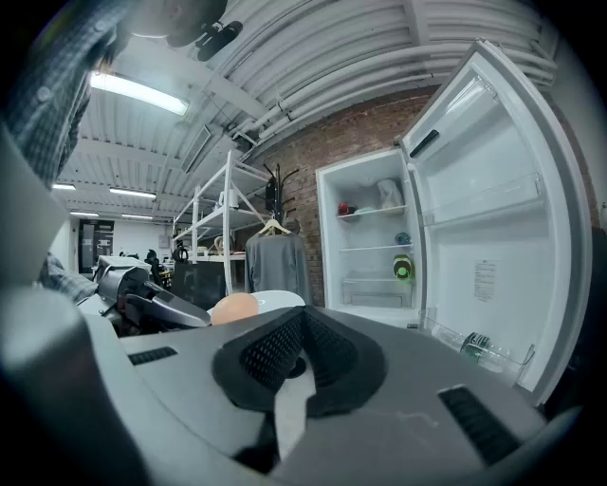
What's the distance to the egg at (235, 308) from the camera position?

~5.7 inches

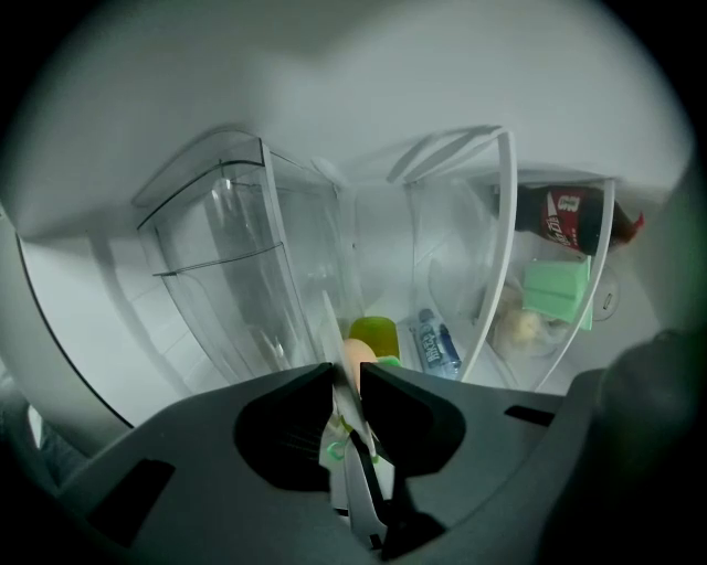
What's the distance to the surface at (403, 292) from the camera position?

~16.8 inches

